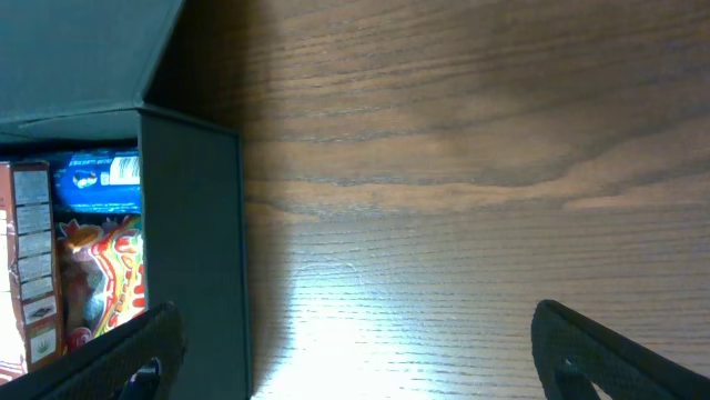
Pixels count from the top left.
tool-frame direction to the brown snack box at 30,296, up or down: down
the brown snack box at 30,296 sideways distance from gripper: left 192 millimeters
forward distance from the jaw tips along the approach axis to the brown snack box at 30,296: 96 millimeters
